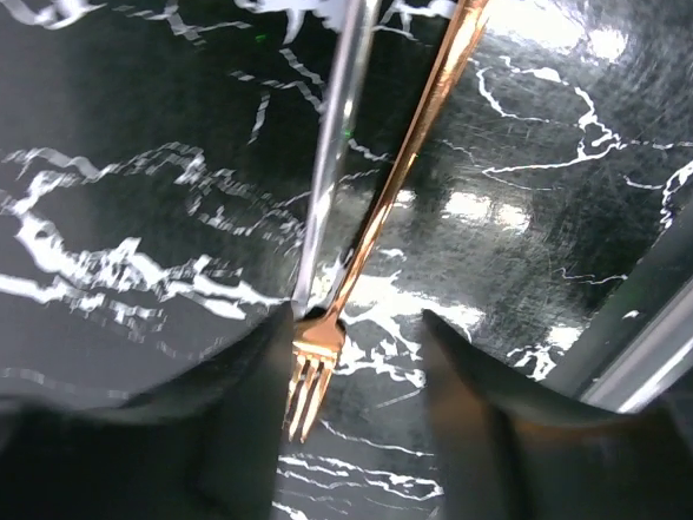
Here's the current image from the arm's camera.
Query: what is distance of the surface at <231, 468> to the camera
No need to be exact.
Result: 8 cm
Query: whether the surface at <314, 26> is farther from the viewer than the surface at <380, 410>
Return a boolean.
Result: false
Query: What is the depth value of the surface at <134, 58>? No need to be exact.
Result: 13 cm
